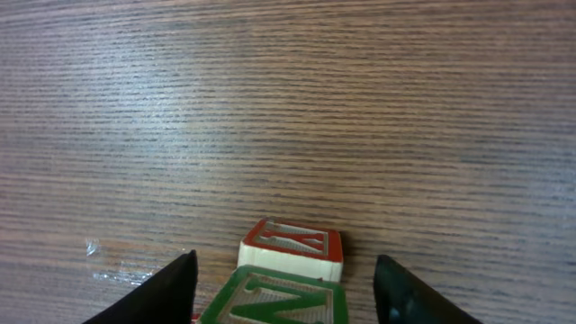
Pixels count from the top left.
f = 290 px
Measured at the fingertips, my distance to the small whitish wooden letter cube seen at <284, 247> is 1.0 centimetres.
